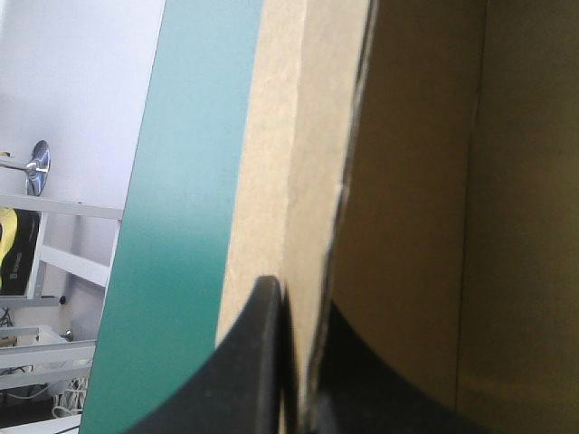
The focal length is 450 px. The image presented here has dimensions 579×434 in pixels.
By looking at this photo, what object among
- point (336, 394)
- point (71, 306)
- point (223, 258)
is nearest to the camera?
point (336, 394)

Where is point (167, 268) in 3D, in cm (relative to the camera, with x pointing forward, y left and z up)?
(41.3, 10.8, -6.9)

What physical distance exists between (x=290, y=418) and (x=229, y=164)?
311 mm

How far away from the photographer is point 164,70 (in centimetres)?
45.9

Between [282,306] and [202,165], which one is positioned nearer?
[282,306]

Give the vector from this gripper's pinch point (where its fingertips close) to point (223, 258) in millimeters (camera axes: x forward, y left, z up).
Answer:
(250, 53, -21)

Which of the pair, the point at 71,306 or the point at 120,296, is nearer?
the point at 120,296

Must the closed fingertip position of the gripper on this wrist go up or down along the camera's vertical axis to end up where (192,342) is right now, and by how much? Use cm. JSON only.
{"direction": "down", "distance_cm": 9.3}

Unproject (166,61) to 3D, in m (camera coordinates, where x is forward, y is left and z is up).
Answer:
(0.459, 0.122, 0.137)

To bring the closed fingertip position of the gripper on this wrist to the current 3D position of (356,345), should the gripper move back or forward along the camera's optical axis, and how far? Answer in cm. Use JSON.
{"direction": "back", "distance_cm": 3.7}

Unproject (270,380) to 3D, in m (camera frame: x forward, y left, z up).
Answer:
(0.075, 0.002, -0.031)

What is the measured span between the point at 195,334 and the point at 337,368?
1.069 ft

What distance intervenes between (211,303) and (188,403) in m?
0.314

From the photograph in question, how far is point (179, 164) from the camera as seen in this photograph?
1.388 ft

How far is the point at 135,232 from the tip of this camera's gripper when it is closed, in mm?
366

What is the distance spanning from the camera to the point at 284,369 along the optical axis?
8.9 cm

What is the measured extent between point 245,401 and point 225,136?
1.101 feet

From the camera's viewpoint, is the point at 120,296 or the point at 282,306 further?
the point at 120,296

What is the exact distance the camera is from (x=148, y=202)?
17.54 inches

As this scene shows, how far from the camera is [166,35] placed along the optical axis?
1.523 feet

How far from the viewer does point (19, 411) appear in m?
1.586

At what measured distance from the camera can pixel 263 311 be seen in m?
0.096

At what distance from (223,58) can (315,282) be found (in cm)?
35.7

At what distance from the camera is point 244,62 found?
0.386 meters

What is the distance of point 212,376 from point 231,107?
1.097ft

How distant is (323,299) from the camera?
79 millimetres

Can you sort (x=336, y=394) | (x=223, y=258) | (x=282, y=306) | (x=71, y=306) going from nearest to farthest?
1. (x=336, y=394)
2. (x=282, y=306)
3. (x=223, y=258)
4. (x=71, y=306)
